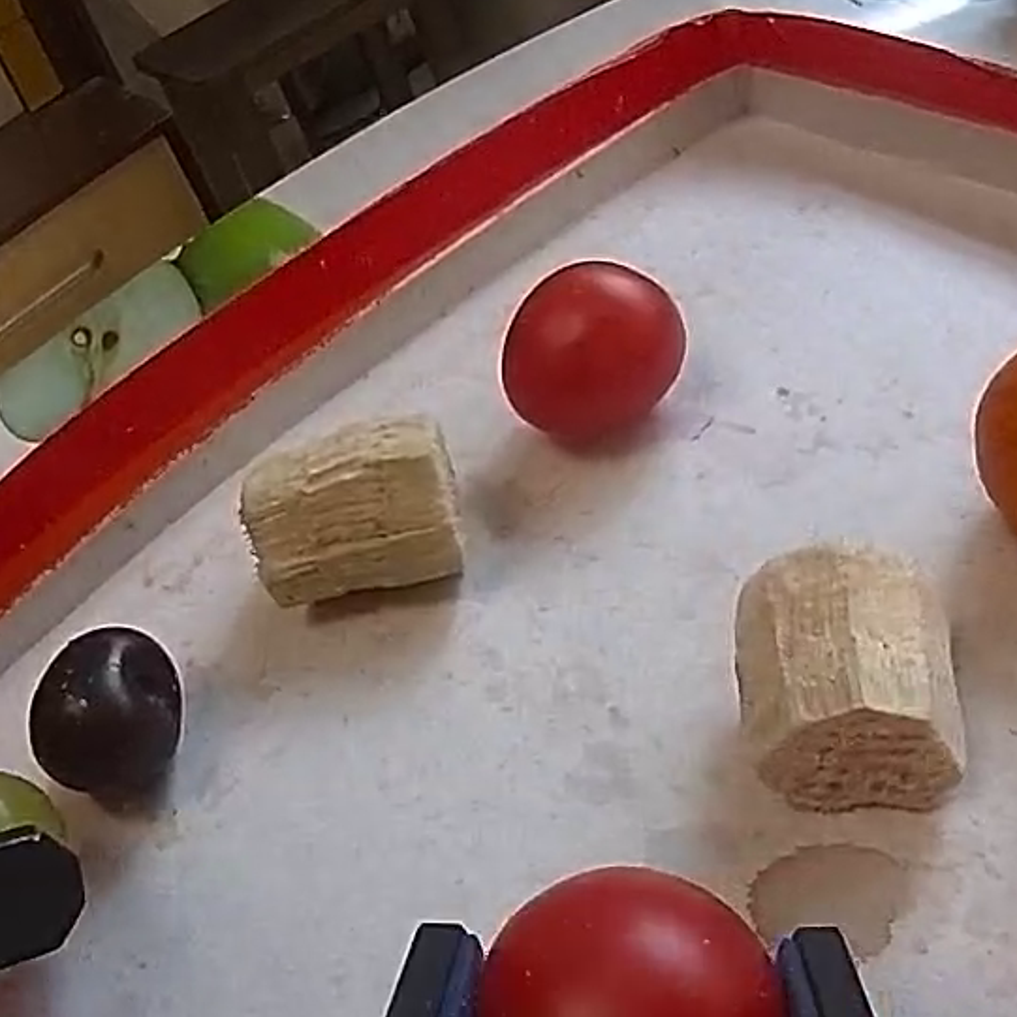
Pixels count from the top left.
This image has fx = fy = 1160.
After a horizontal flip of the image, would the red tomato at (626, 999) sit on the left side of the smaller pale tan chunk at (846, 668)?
no

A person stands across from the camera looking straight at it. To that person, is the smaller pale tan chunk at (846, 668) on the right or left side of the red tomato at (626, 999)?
left

